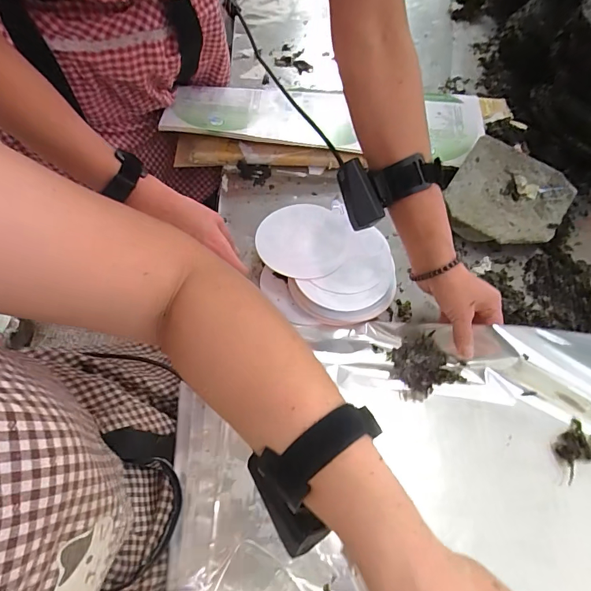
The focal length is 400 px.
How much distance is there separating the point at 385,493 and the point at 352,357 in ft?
0.931

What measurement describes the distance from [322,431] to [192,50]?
1.651ft

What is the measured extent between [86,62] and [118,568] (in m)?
0.509

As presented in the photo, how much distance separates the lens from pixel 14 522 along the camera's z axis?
161 millimetres

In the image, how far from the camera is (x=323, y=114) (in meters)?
0.706

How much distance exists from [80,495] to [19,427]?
0.189 feet

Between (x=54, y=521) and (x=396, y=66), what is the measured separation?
44.2 cm

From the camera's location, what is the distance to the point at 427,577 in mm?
197

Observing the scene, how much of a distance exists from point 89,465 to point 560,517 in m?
0.449

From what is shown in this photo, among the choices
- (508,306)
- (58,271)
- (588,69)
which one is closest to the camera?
(58,271)

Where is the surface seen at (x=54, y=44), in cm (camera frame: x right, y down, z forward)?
(-25.1, -26.0, 42.0)

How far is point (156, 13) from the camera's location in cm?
45.8

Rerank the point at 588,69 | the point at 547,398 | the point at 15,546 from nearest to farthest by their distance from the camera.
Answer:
1. the point at 15,546
2. the point at 547,398
3. the point at 588,69

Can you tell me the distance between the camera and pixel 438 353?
0.468m

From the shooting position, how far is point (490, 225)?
554 mm

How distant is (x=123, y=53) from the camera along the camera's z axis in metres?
0.449

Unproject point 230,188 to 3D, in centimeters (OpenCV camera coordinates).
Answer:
(-9.8, -15.9, 60.6)

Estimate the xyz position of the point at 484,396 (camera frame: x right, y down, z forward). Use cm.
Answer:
(21.2, 11.3, 45.6)

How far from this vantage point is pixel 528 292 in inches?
21.34

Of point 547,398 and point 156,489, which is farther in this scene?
point 547,398

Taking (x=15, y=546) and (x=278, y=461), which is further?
(x=278, y=461)

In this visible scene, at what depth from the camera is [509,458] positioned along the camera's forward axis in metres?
0.437

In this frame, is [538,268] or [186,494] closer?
[186,494]
